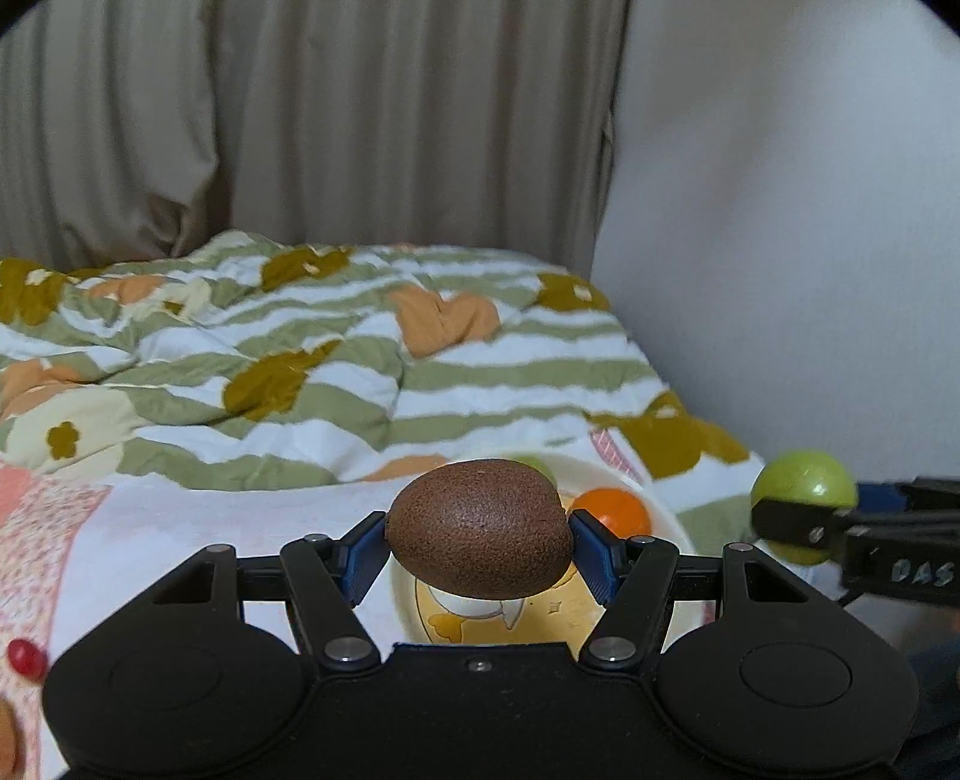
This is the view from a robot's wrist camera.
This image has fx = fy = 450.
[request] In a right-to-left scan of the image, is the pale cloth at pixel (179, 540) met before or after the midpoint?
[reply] after
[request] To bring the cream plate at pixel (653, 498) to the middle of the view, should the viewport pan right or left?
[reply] right
